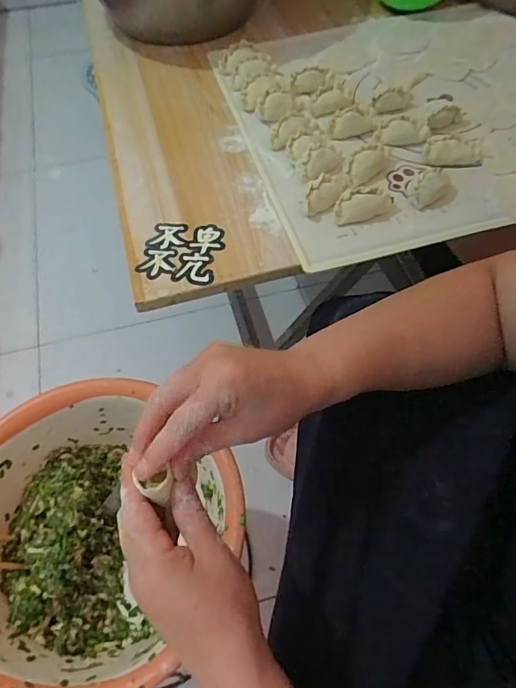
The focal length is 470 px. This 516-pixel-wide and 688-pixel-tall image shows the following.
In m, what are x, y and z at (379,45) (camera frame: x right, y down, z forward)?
(0.162, -0.398, 0.623)

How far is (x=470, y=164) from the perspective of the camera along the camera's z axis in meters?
0.499

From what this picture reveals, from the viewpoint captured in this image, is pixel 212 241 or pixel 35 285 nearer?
pixel 212 241

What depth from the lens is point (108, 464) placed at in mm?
564

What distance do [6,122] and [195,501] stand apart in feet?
5.297

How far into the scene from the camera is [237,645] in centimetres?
25.8

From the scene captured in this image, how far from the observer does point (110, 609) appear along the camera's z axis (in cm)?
48.9

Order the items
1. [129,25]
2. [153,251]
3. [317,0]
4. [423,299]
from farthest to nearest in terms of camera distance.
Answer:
[317,0] > [129,25] > [153,251] > [423,299]

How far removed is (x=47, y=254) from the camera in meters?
1.133

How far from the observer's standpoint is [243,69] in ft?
1.880

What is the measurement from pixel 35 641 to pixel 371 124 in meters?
0.639

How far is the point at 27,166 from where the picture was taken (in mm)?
1315

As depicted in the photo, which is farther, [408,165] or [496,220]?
[408,165]

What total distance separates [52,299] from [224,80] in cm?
69.2

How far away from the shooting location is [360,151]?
0.487 meters

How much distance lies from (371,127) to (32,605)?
61.3cm

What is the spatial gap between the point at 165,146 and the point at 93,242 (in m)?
0.688

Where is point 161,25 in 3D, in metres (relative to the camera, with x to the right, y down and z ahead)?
(-0.140, -0.461, 0.677)

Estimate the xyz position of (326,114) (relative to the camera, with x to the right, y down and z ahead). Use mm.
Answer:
(81, -269, 549)

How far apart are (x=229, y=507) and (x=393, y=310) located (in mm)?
241

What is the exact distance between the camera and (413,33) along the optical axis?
0.639 metres

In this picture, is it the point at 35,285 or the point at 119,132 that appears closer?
the point at 119,132

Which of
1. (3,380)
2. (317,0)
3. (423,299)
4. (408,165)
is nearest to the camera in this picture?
(423,299)
